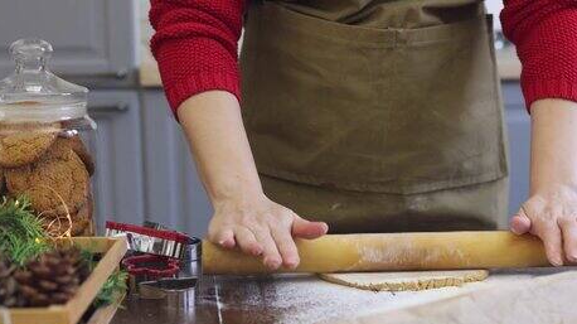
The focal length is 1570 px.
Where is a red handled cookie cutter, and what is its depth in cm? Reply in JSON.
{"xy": [151, 267], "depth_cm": 168.4}
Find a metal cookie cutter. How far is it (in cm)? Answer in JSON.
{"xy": [171, 291], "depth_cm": 158.9}
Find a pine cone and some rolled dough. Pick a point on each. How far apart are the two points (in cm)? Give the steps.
Pine cone: pixel (52, 277), depth: about 136.6 cm
Rolled dough: pixel (406, 280), depth: about 167.9 cm
Difference across the image: about 31.8 cm
Depth difference = 167.9 - 136.6 = 31.3 cm
Total distance = sqrt(difference across the image^2 + depth difference^2) = sqrt(31.8^2 + 31.3^2) = 44.6 cm
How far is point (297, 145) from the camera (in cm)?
201.7
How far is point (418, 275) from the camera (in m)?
1.706
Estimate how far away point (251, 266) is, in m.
1.681
